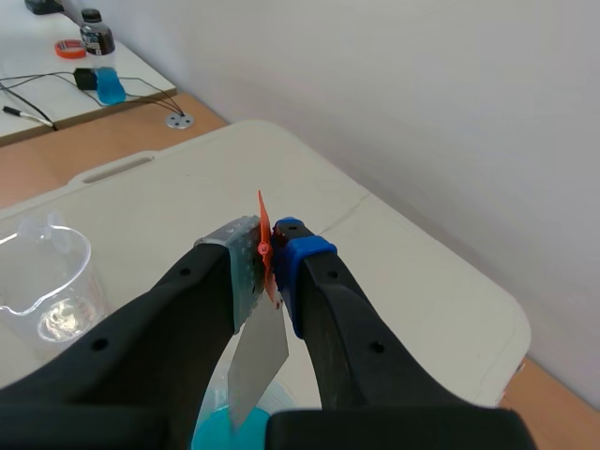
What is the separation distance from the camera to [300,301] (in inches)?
4.16

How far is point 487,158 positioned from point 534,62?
146 millimetres

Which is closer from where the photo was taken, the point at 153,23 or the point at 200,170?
the point at 200,170

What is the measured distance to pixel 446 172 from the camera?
2.029ft

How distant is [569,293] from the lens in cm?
56.1

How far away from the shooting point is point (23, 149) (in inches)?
32.48

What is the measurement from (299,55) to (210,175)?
343 millimetres

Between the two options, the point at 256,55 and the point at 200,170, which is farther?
the point at 256,55

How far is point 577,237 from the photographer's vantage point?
1.696 ft

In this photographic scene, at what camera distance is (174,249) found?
0.45 m

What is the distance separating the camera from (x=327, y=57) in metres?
0.68

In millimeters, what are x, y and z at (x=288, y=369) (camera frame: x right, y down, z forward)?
(-18, 149, 372)

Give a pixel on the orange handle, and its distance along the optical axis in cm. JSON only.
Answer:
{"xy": [264, 233], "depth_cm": 12.6}

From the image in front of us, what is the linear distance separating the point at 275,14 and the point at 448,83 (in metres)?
0.38

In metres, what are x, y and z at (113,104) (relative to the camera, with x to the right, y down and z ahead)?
(-0.512, -0.317, 0.970)

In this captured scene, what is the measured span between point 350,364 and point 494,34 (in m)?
0.55

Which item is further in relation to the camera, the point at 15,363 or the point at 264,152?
the point at 264,152

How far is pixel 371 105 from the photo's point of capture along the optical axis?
0.66 meters
